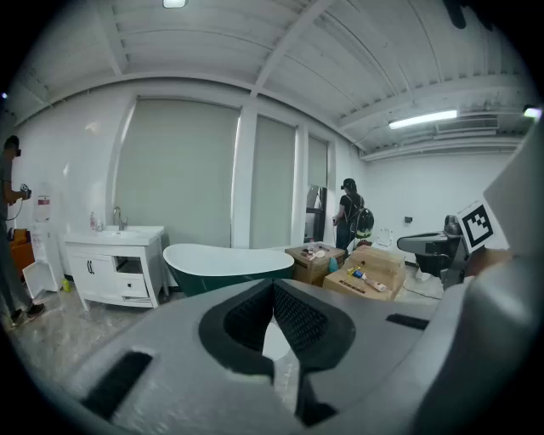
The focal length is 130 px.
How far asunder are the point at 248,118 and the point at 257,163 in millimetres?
670

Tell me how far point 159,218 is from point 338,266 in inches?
92.02

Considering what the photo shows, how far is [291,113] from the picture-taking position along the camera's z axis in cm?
176.1

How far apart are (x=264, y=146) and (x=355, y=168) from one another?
92.06 inches

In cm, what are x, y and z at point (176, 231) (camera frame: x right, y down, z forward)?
(-118.4, 17.6, 136.6)

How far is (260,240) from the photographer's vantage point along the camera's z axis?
193.1cm

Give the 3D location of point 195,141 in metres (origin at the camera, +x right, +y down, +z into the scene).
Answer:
(-0.982, -0.981, 1.367)

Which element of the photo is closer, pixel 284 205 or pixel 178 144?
pixel 178 144

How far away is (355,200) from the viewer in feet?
5.446

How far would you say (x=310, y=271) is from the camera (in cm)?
123.3

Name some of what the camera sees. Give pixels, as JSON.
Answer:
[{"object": "white mat", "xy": [274, 341]}]

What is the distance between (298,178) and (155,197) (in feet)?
6.750

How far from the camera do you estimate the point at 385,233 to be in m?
2.337

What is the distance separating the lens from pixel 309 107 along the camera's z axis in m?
1.701

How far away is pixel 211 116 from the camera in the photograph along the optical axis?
140.2 cm

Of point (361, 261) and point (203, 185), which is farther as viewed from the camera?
point (203, 185)

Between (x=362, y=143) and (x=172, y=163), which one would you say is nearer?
(x=172, y=163)

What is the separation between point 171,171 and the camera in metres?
1.275
